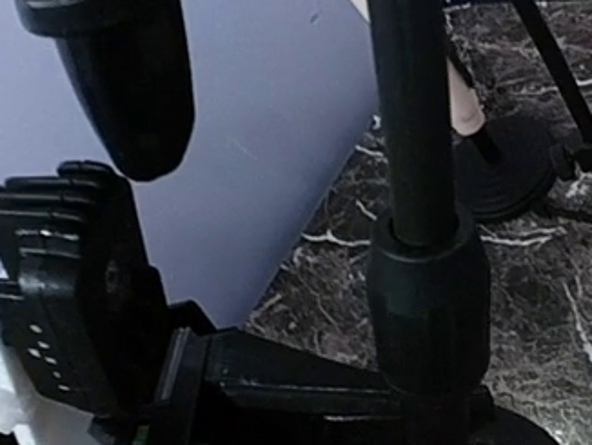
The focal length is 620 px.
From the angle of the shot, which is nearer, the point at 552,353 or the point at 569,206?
the point at 552,353

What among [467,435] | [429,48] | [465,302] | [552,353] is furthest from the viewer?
[552,353]

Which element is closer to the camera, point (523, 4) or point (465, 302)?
point (465, 302)

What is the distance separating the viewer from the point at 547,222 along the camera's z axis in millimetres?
487

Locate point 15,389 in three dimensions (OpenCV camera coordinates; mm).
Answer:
(-62, 38, 126)

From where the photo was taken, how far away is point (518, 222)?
506mm

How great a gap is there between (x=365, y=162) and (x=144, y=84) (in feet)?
1.915

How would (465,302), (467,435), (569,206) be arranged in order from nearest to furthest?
(465,302) < (467,435) < (569,206)

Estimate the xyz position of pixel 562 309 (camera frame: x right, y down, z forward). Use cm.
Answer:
(19.9, 6.9, 43.8)

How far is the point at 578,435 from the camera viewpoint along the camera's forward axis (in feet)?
1.237

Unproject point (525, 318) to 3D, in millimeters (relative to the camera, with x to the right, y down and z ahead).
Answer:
(176, 76, 455)

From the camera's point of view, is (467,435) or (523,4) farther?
(523,4)

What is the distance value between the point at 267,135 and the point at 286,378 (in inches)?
21.41

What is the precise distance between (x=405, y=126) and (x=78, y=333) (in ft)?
0.232

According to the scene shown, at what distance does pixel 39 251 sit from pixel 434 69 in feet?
0.251

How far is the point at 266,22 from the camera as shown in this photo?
664mm

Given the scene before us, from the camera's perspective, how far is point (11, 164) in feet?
1.731

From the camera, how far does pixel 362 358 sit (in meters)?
0.536

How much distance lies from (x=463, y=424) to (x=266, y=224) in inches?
22.91

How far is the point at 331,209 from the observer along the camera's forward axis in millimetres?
673

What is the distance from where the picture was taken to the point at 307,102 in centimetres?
71.9

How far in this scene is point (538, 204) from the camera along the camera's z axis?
495 millimetres

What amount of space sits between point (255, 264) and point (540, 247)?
13.41 inches
